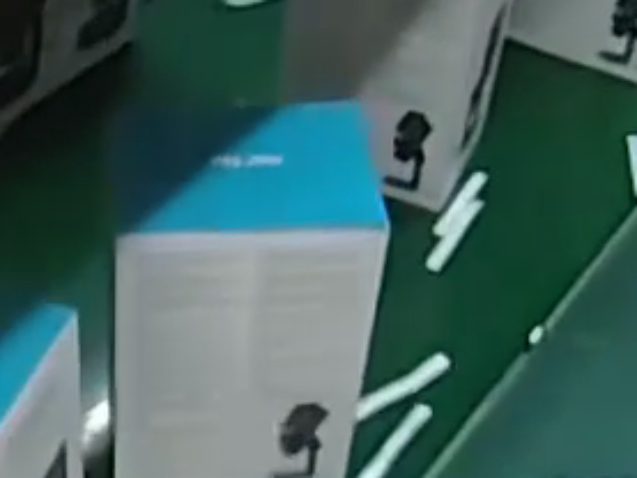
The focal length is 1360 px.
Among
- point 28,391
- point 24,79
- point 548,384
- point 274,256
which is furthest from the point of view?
point 24,79

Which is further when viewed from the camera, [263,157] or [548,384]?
[548,384]

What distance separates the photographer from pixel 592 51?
4.122ft

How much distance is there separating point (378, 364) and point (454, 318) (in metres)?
0.078

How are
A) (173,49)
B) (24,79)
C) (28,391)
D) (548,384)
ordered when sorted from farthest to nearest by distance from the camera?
(173,49)
(24,79)
(548,384)
(28,391)

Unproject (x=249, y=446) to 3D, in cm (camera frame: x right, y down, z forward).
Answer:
(-4.3, 13.0, 84.9)

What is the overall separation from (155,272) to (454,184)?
0.420m

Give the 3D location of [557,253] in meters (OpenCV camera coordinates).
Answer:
(0.196, 0.013, 1.137)

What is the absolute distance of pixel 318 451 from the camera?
2.819 feet

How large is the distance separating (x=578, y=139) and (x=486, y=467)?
369mm

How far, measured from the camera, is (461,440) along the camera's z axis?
979 millimetres

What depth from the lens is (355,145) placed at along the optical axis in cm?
77.5

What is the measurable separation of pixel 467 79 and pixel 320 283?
342mm

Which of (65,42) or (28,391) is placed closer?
(28,391)

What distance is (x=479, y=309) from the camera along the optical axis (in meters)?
1.107

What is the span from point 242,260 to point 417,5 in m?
0.344

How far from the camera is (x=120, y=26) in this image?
4.058 feet

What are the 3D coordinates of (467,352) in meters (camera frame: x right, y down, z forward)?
(0.117, 0.089, 1.076)

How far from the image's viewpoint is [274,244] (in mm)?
736

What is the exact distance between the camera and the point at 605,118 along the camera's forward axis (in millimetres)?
1231

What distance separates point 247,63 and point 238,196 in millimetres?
500

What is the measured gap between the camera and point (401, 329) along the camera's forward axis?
3.468ft

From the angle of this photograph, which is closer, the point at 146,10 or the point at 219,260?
the point at 219,260
